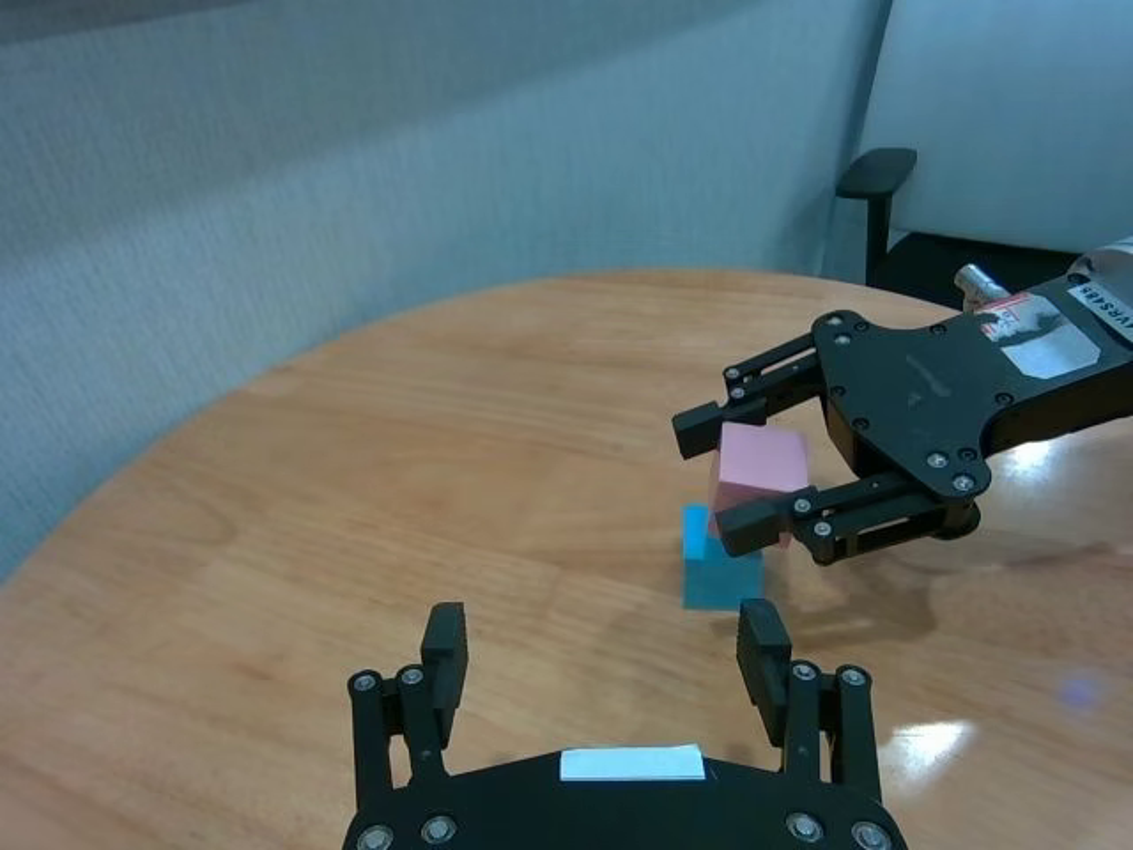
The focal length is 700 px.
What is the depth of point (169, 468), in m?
0.399
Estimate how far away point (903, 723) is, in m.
0.235
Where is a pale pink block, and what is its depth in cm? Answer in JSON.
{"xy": [762, 459], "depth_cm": 23.9}
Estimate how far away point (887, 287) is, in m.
1.127
